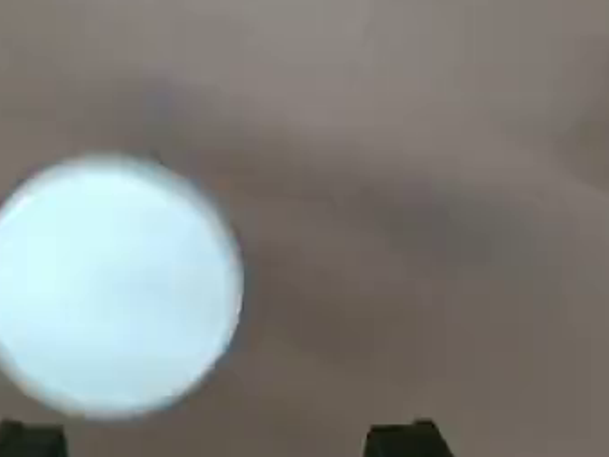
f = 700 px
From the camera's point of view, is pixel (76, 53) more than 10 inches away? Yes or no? yes
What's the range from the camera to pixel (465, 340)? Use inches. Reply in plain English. From the viewpoint of this photo, pixel (465, 340) is 20 inches away.
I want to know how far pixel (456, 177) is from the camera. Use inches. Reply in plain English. Pixel (456, 177) appears at a camera distance of 19 inches.
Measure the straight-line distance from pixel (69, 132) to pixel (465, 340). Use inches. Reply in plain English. The estimated distance from pixel (465, 340) to pixel (69, 132) is 12 inches.
